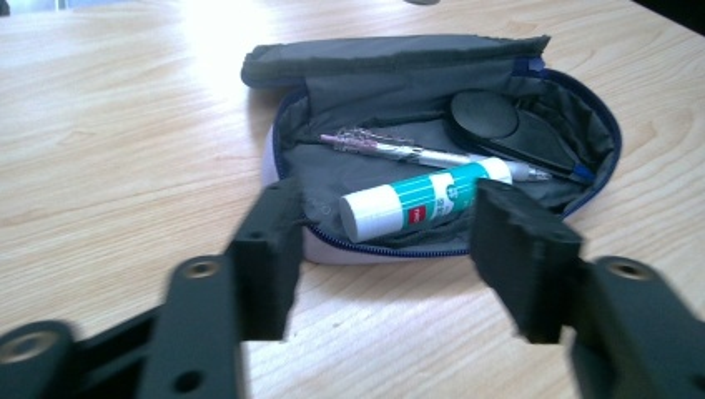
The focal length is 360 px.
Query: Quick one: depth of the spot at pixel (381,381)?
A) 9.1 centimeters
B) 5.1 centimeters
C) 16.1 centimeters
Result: C
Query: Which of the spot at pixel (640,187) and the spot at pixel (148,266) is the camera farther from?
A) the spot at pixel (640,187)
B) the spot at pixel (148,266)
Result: A
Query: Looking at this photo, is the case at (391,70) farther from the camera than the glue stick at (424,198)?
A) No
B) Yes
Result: B
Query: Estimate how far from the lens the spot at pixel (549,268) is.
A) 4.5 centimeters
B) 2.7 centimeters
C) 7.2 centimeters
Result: C
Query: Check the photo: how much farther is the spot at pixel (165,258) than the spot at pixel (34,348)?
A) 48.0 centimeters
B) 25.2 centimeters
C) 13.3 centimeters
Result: C
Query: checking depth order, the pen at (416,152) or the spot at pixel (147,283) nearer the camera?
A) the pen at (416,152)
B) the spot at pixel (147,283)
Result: B
